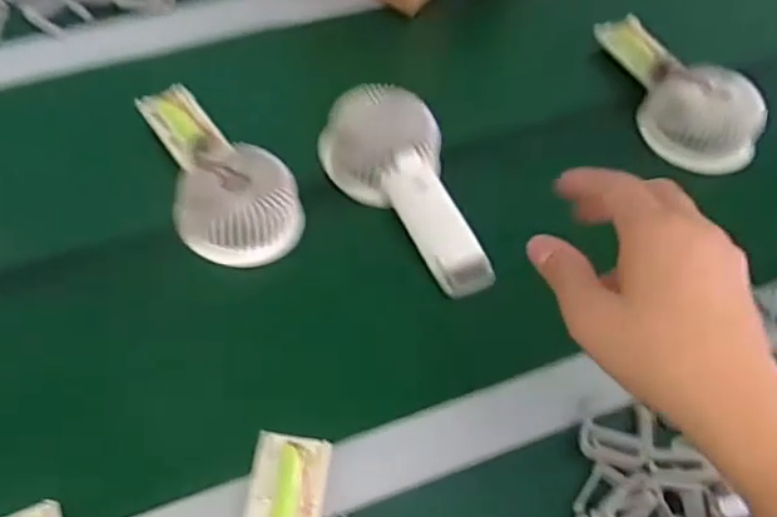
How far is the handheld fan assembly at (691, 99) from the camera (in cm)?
60.4
